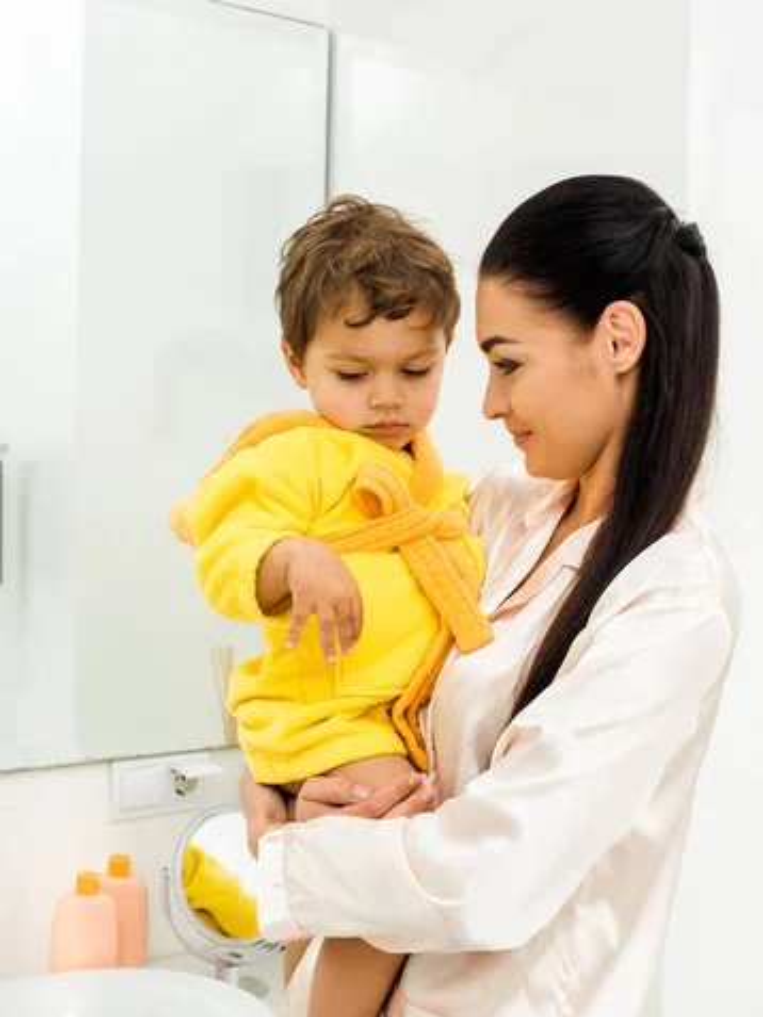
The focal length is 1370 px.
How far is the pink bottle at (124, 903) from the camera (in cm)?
178.7
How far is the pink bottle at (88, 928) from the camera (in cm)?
173.4
